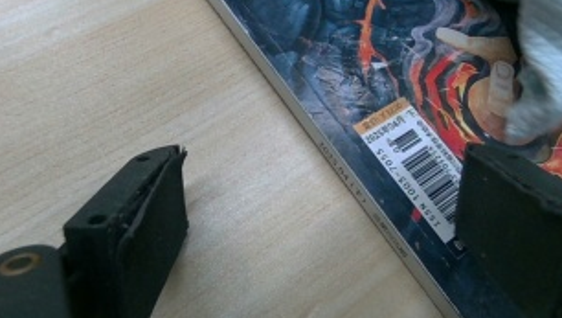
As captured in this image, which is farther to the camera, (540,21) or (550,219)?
(540,21)

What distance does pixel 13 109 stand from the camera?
11.2cm

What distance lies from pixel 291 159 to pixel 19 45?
0.090 meters

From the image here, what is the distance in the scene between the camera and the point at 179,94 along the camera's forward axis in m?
0.119

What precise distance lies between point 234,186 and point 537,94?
0.303ft

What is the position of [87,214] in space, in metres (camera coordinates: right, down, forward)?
(-0.030, 0.009, 0.063)

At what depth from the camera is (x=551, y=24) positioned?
11.2cm

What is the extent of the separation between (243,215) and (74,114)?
0.056 m

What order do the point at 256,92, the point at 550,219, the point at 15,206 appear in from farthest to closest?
the point at 256,92
the point at 15,206
the point at 550,219

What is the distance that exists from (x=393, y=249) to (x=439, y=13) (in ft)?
0.270

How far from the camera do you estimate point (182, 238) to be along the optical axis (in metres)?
0.092

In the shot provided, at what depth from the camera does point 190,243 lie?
102mm

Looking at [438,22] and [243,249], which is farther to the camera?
[438,22]

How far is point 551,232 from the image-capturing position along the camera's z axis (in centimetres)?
6.2

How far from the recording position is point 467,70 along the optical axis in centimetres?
12.4

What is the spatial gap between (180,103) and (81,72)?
0.031m

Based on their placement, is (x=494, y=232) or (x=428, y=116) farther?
(x=428, y=116)

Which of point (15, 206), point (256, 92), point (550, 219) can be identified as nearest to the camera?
point (550, 219)

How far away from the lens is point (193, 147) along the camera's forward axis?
113mm

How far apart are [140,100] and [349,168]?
0.064 m

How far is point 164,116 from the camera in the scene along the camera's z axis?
0.379ft

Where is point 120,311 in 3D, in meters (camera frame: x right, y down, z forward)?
(-0.025, 0.023, 0.063)

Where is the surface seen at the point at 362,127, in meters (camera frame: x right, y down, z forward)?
(0.023, -0.009, 0.111)
